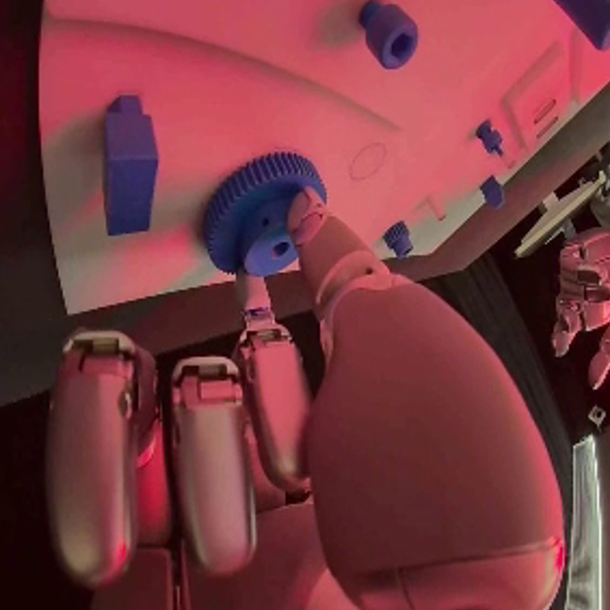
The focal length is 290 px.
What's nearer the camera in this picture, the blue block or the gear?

Going with the blue block.

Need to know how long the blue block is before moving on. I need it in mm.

around 31 millimeters

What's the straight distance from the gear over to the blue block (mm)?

About 63 millimeters apart.

